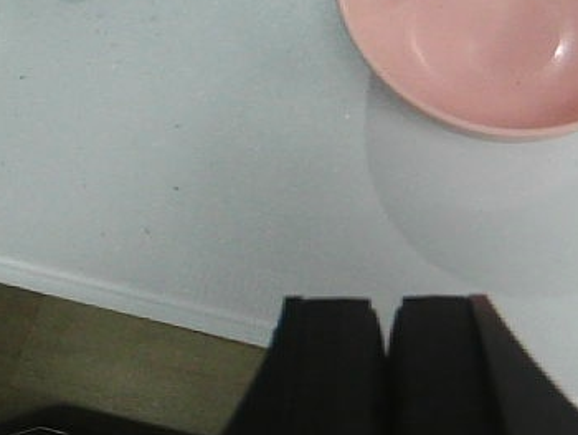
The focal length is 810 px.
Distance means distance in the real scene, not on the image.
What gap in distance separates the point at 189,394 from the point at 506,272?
2.629ft

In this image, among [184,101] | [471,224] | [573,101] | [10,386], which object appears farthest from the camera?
[10,386]

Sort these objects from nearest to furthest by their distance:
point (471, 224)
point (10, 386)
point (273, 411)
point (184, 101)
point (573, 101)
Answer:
1. point (273, 411)
2. point (573, 101)
3. point (471, 224)
4. point (184, 101)
5. point (10, 386)

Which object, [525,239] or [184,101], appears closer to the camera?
[525,239]

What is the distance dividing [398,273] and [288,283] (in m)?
0.045

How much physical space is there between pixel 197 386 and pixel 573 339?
80.7 cm

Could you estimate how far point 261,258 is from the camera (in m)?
0.335

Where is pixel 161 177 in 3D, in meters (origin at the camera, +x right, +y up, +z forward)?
(-0.053, 0.017, 0.347)

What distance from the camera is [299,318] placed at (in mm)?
105

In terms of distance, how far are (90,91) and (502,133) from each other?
18.1 cm

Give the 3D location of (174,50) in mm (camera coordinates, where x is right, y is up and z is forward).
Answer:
(-50, 73, 358)

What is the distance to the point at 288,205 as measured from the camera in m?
0.338

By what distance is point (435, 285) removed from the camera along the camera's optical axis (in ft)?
1.063

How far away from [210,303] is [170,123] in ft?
0.257

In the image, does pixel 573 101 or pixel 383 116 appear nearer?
pixel 573 101

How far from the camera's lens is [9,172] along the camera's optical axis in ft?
1.159

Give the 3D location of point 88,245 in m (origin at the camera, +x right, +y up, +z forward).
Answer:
(-0.081, -0.011, 0.344)

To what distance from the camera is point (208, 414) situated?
3.475ft

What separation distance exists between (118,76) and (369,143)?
0.113 metres

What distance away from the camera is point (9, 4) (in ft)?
1.212

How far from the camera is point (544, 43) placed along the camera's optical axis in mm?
321

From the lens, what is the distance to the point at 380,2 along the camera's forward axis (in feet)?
1.096
